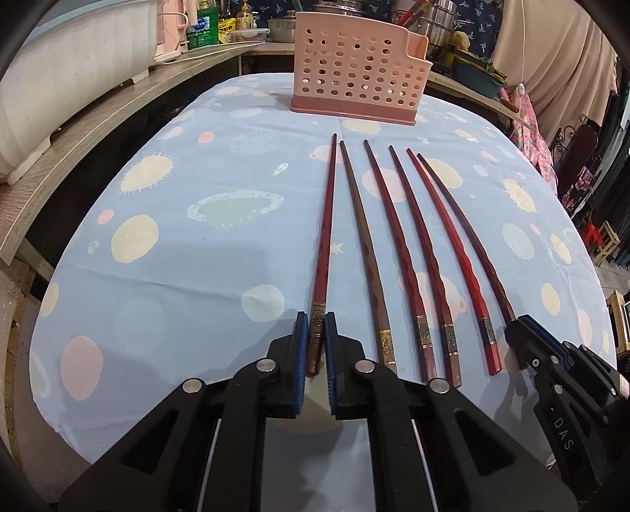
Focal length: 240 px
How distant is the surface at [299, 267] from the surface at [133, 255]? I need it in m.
roughly 0.124 metres

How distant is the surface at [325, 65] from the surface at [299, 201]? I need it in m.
roughly 0.202 metres

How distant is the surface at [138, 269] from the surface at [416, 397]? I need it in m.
roughly 0.175 metres

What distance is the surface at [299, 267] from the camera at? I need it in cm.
I'd say 14.8 centimetres.

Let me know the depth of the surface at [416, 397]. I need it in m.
The camera is 0.064 metres from the surface at [416, 397].

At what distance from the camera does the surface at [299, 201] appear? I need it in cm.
The surface at [299, 201] sits about 18.1 centimetres away.

